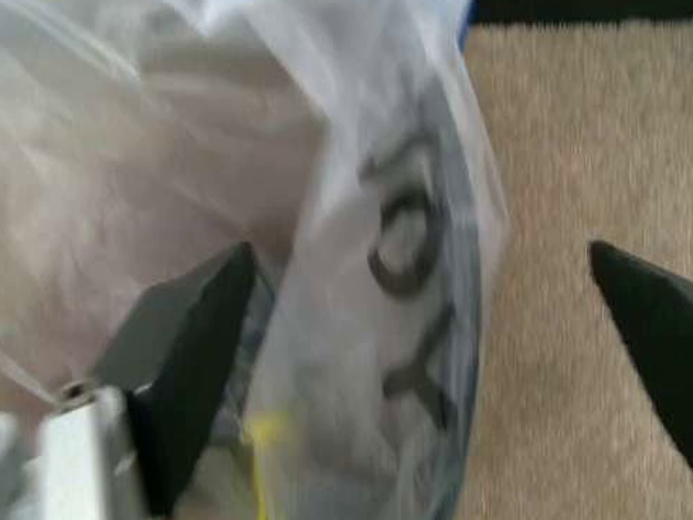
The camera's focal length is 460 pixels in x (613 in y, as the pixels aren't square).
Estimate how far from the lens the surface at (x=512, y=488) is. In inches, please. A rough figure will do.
13 inches.
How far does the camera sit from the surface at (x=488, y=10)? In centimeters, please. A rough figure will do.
40 centimeters.
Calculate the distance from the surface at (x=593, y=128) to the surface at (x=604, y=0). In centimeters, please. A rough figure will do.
8 centimeters.
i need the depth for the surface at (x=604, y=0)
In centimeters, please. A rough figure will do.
38 centimeters.
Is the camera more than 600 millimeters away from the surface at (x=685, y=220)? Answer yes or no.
No.
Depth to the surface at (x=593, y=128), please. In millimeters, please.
377 millimeters.
